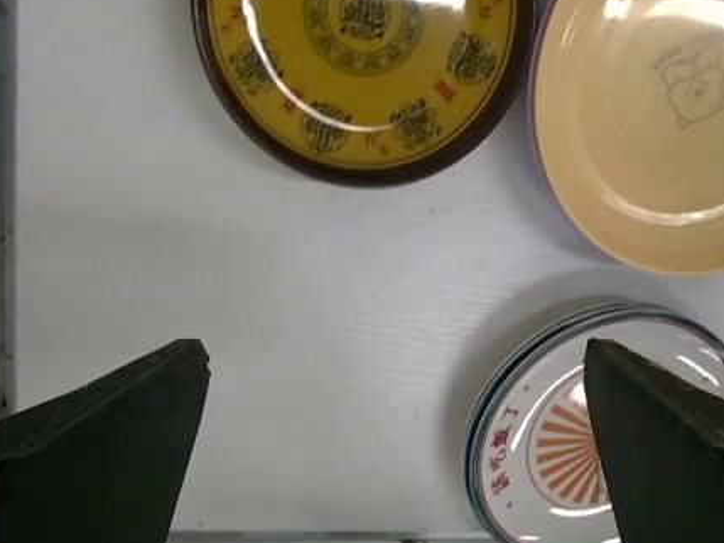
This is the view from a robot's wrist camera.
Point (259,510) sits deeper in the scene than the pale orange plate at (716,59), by 0.057 meters.
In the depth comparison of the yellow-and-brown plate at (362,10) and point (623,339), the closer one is the yellow-and-brown plate at (362,10).
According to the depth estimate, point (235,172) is 0.327 meters from the camera.
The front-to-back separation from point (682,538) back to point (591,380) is 0.047 meters.
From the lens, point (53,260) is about 0.329 meters away.
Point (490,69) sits 0.309 meters from the camera.
